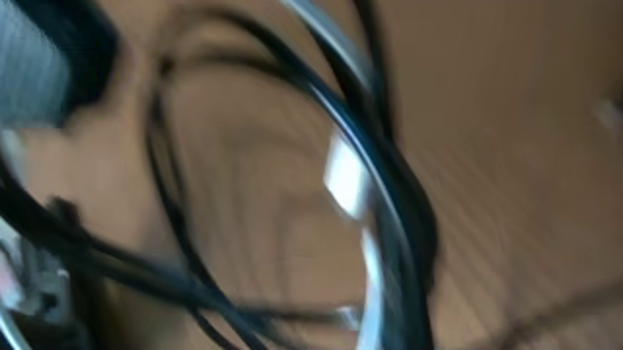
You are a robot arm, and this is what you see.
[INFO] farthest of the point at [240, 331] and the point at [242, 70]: The point at [242, 70].
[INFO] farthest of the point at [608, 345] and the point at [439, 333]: The point at [439, 333].
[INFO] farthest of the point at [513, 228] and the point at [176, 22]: The point at [176, 22].
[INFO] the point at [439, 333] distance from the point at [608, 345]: 7 centimeters.
